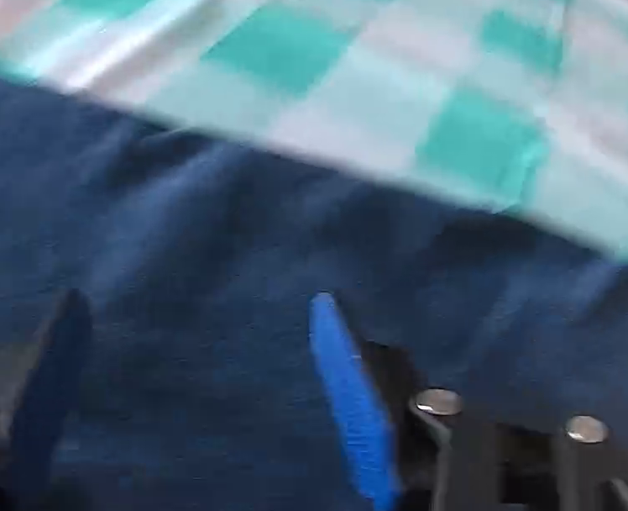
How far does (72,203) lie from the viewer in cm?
17.6

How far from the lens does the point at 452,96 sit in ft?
0.805

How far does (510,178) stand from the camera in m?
0.221

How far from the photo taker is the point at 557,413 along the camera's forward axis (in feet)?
0.512

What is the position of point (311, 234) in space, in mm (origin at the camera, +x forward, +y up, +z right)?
(182, 7, -1)

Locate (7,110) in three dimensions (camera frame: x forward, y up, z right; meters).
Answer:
(0.195, 0.062, -0.135)

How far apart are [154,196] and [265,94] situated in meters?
0.079

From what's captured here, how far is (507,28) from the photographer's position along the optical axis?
291mm

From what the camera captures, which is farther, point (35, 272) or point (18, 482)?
point (35, 272)

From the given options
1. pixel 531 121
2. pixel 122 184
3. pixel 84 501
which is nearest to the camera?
pixel 84 501

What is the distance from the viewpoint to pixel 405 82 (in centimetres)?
24.5

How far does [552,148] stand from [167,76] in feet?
0.633

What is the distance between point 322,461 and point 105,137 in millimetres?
148

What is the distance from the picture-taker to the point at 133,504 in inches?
5.00

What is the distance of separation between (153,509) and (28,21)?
26.4cm

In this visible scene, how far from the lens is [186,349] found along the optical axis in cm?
15.5

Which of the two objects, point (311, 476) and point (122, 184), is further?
point (122, 184)

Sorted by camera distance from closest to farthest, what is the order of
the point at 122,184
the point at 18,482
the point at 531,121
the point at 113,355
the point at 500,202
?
the point at 18,482, the point at 113,355, the point at 122,184, the point at 500,202, the point at 531,121

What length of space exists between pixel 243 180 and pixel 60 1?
0.186m

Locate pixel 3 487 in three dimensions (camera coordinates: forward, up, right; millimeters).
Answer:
(60, -36, -42)

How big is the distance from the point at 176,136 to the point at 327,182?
6.2 cm

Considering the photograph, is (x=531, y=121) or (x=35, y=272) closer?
(x=35, y=272)

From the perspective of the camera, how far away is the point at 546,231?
193 millimetres
